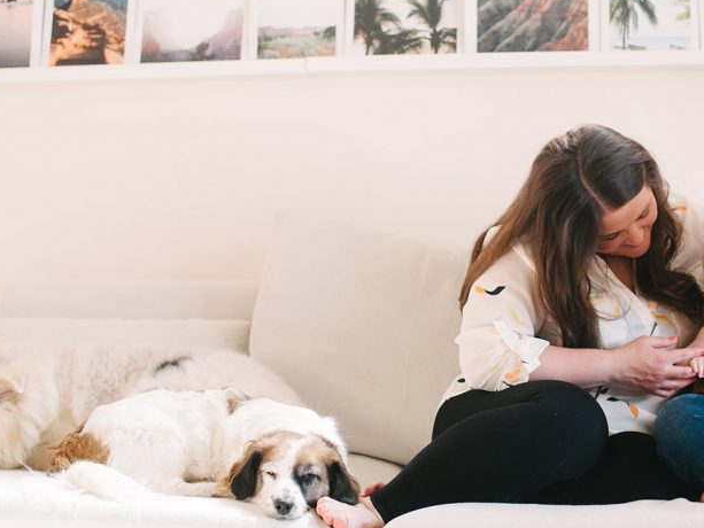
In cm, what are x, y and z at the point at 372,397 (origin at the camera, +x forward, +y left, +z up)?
(223, -5, -32)

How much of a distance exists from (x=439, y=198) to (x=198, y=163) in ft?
2.49

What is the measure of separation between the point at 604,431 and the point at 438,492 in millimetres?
316

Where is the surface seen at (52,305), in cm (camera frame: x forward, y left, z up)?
(256, 81, -11)

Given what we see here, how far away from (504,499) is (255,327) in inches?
38.3

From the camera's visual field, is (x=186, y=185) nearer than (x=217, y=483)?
No

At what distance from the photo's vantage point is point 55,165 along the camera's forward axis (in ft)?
9.75

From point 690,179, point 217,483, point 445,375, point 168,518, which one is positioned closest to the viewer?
point 168,518

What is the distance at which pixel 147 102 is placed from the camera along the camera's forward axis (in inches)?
115

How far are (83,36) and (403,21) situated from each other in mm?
1006

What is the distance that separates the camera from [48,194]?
9.76ft

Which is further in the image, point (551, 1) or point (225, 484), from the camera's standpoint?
point (551, 1)

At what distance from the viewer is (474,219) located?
273cm

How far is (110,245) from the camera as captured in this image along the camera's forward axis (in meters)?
2.93

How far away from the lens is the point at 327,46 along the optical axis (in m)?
2.82

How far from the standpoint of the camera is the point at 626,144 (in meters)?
1.81

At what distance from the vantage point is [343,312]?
2.31 m

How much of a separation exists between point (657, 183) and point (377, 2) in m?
1.27

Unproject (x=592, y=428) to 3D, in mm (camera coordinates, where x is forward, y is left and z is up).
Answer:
(1553, -414, -285)

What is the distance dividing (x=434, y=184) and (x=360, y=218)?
0.82 ft

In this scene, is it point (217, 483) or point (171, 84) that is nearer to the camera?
point (217, 483)

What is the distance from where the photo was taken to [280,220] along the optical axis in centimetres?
245

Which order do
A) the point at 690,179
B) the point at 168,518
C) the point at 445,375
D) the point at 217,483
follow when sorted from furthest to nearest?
the point at 690,179 > the point at 445,375 > the point at 217,483 > the point at 168,518
